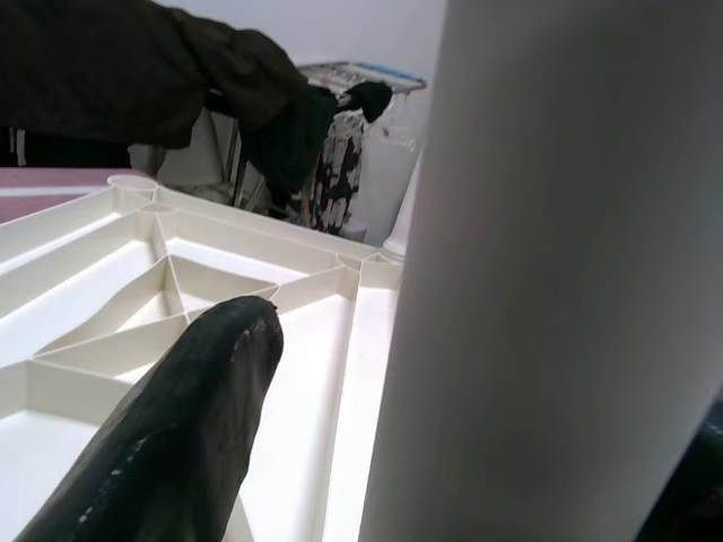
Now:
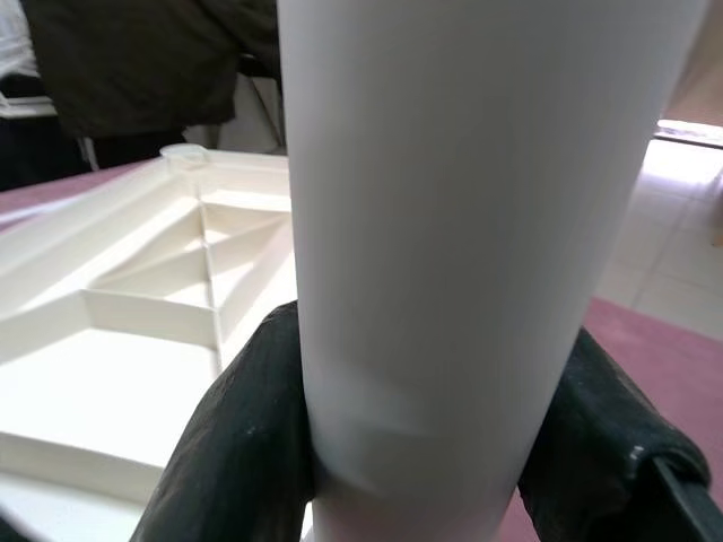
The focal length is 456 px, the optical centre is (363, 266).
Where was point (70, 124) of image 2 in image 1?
[10, 113]
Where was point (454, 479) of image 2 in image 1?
out of view
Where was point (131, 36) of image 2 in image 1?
[101, 45]
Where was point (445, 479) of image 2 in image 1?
out of view
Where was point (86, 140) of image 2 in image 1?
[19, 132]
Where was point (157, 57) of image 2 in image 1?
[124, 71]
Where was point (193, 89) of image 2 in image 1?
[154, 111]
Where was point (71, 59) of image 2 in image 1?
[28, 49]
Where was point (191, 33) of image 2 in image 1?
[165, 58]
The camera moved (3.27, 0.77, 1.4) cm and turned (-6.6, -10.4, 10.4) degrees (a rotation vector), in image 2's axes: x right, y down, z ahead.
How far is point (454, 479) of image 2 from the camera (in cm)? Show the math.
Same point in image 1: out of view, so can't triangulate
Estimated depth ≈ 5.9 cm
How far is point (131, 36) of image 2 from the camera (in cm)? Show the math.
Same point in image 1: (101, 45)
Lens distortion: small
With the camera's turn undone = (101, 45) rotated by (6.6, 10.4, -10.4) degrees = (153, 44)
Parallax in x = 153 − 131 = 22 px
Pixels from centre = 153 − 363 = -210 px
Depth = (focal length × move right − pixels from centre × move ahead) ÷ parallax = (456 × 3.27 − (-210) × 1.4) ÷ 22 = (1491.12 − (-294)) ÷ 22 = 1785.12 ÷ 22 = 81.1 cm
